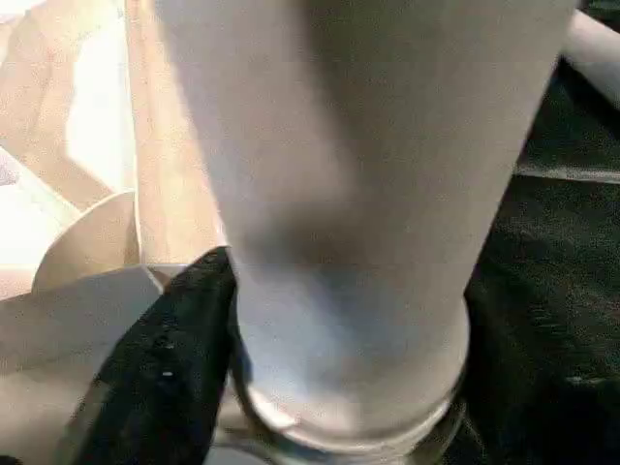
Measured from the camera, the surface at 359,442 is 7.2 cm away.
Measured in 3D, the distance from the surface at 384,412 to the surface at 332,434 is 1.1 cm.
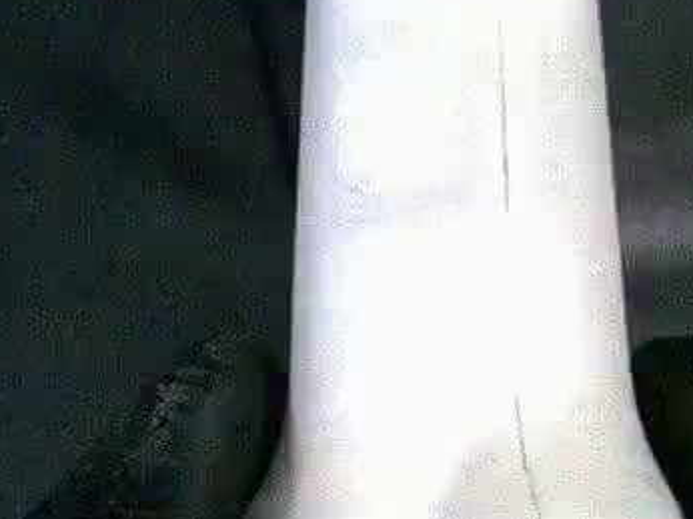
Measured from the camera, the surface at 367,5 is 9.2 cm away.
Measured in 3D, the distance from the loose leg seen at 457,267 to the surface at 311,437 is 2.2 cm.
